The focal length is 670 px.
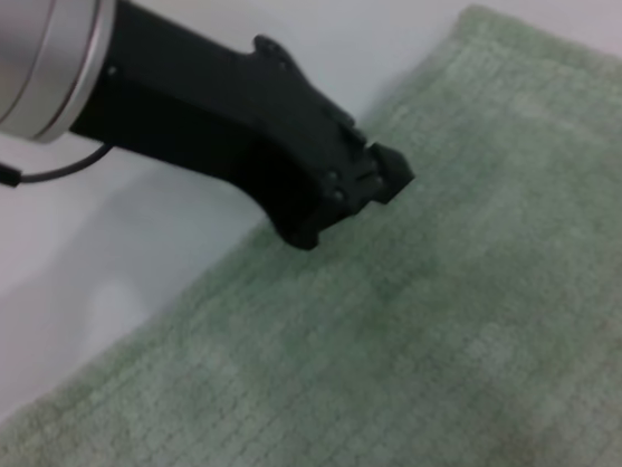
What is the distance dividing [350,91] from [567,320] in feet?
0.55

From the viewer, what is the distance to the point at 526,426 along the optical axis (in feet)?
0.86

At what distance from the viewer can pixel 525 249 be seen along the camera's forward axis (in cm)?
30.1

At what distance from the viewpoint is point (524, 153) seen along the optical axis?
0.33 metres

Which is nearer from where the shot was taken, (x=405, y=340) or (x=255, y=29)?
(x=405, y=340)

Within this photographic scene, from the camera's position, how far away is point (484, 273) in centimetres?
29.8

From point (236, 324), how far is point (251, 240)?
0.04m

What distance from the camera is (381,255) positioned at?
1.025 feet

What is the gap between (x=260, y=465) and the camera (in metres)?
0.27

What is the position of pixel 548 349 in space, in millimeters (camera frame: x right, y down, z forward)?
(97, 47, 276)

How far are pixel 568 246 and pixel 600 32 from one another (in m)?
0.13

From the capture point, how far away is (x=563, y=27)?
1.197ft

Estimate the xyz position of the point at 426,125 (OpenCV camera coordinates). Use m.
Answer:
(0.059, -0.056, 0.346)

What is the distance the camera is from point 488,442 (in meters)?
0.26

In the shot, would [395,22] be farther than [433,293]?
Yes

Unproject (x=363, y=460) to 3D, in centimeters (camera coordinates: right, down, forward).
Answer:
(2.0, 8.9, 26.6)

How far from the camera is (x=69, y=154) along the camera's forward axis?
380 millimetres

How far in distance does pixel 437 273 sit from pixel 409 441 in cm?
7.6

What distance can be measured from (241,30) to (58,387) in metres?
0.23

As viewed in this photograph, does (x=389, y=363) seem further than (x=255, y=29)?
No

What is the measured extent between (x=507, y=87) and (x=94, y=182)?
223mm
